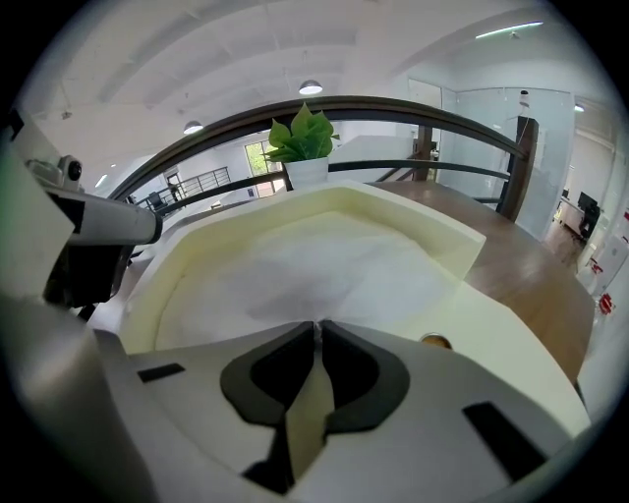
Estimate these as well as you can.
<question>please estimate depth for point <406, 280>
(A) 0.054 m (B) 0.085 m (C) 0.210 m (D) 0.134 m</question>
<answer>D</answer>
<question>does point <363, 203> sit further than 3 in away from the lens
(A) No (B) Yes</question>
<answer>B</answer>
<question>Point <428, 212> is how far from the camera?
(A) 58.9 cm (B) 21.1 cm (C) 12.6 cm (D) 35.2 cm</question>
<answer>C</answer>
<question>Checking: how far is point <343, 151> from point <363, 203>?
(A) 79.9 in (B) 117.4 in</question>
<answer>A</answer>
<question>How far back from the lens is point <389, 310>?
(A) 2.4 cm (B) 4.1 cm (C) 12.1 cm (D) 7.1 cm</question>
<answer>C</answer>
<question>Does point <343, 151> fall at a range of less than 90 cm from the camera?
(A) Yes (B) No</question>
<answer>B</answer>
